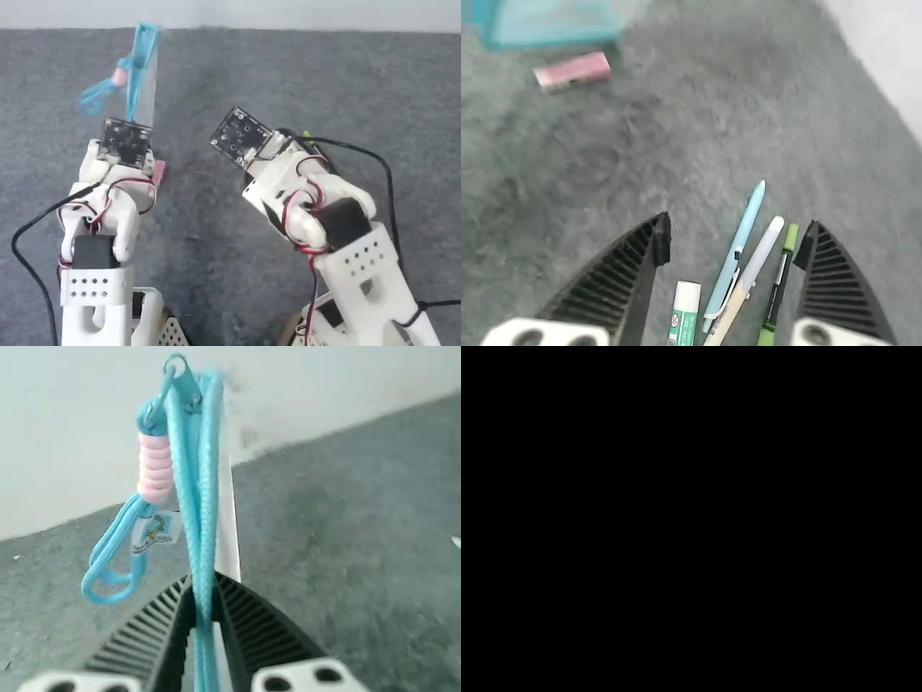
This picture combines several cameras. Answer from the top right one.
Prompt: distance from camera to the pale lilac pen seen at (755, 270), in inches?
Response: Approx. 11.4 inches.

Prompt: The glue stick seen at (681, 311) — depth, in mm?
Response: Approx. 262 millimetres.

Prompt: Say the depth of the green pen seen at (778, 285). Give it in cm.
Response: Approx. 29.6 centimetres.

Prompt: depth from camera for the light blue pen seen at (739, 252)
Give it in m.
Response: Approx. 0.291 metres.

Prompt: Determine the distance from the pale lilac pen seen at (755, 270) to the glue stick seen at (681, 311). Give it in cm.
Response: Approx. 7.5 centimetres.

